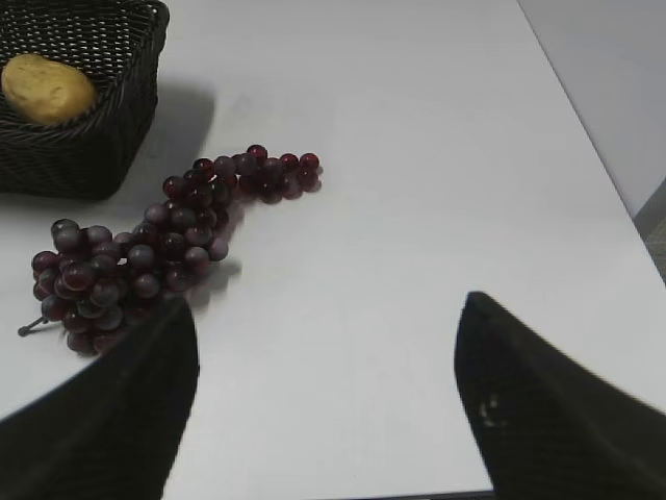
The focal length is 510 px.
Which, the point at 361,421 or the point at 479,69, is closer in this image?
the point at 361,421

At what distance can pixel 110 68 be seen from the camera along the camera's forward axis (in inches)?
19.42

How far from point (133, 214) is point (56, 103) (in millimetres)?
109

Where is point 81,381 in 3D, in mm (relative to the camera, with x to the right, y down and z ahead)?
(-41, 24, 83)

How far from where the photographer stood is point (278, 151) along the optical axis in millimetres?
475

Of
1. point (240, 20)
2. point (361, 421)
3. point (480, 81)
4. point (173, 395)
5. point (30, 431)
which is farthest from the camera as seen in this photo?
point (240, 20)

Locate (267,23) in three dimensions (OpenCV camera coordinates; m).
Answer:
(-0.079, -0.244, 0.604)

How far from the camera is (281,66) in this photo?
1.820 ft

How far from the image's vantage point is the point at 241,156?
1.364 ft

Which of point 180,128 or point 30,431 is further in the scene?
point 180,128

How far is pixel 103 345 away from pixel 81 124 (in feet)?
0.50

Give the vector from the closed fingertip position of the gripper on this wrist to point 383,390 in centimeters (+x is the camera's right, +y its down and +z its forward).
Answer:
(3.3, 8.0, 21.8)

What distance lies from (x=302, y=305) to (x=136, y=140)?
221 millimetres

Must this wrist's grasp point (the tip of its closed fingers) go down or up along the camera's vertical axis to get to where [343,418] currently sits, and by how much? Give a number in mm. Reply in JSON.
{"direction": "down", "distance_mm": 94}

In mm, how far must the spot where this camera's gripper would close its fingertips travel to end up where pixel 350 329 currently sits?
248

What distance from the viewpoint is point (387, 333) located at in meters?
0.36

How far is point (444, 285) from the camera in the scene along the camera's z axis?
388 mm

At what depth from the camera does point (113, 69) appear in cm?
49.4

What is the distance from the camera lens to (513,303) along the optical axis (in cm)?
38.0

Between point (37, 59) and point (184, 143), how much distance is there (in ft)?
0.46

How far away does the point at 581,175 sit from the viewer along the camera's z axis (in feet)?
1.51

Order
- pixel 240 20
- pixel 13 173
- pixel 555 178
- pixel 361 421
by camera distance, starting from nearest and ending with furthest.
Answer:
pixel 361 421 → pixel 13 173 → pixel 555 178 → pixel 240 20

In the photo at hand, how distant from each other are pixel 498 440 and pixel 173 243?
29.9 cm

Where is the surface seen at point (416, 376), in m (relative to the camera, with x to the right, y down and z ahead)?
(0.055, 0.098, 0.344)

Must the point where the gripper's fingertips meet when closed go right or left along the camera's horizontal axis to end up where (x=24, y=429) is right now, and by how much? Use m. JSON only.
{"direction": "left", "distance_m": 0.041}

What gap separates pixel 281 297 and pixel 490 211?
19.1 centimetres
